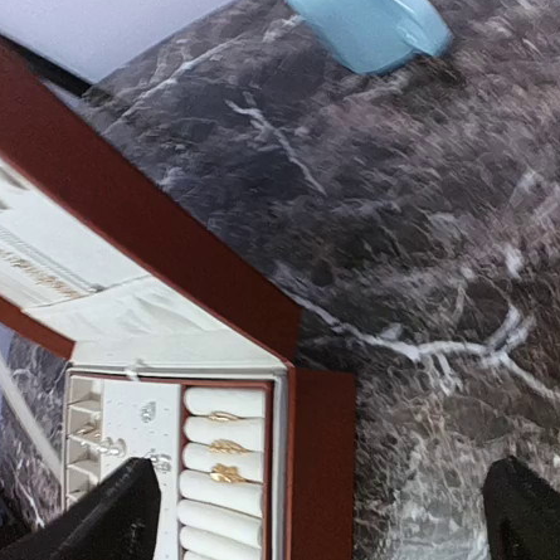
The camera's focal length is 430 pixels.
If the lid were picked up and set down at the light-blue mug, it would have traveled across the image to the right.
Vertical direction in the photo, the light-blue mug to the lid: down.
